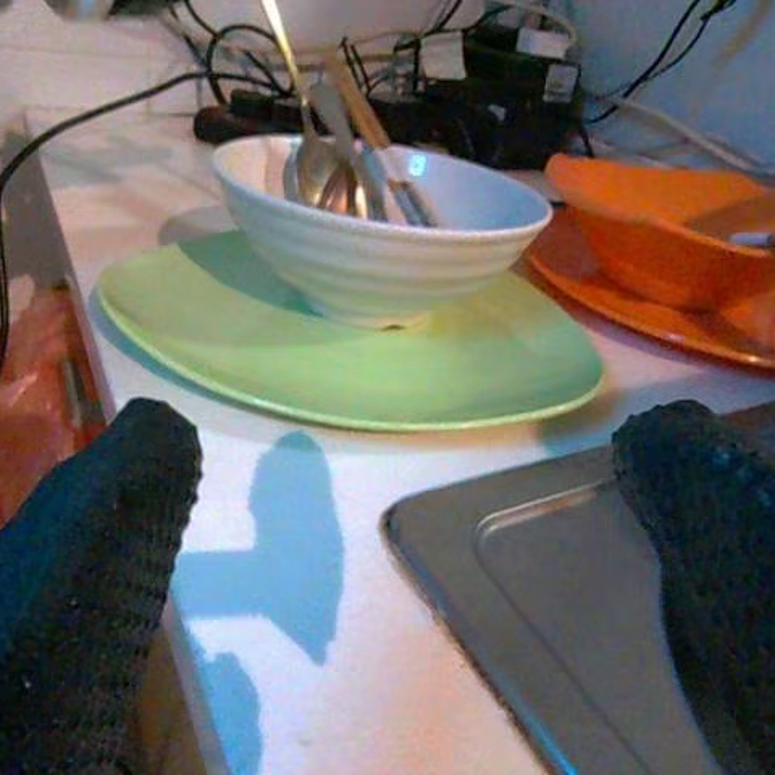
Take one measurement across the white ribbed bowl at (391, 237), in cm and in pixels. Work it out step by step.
Real size ≈ 12.2 cm
Edge pixels: (236, 222), (522, 251)
Size in the image = √((522 - 236)² + (251 - 222)²) = 287 px
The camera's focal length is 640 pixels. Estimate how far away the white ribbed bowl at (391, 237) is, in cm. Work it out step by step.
Depth = focal length · real size / size in the image = 640 · 12.2 / 287 = 27.2 cm
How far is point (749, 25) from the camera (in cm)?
51.4
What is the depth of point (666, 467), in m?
0.09
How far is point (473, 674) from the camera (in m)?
0.17
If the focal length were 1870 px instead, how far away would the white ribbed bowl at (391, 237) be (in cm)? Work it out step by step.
Depth = focal length · real size / size in the image = 1870 · 12.2 / 287 = 79.5 cm
